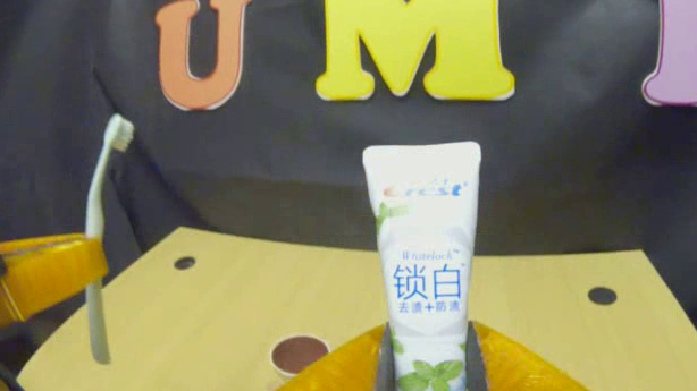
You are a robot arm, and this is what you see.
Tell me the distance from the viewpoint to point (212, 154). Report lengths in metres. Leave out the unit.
0.816
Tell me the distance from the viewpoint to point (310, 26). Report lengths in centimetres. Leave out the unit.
62.8
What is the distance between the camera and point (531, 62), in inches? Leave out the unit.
19.2
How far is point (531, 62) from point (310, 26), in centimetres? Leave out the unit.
41.5
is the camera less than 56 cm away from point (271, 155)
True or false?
false
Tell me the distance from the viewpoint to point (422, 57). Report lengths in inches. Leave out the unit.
22.2
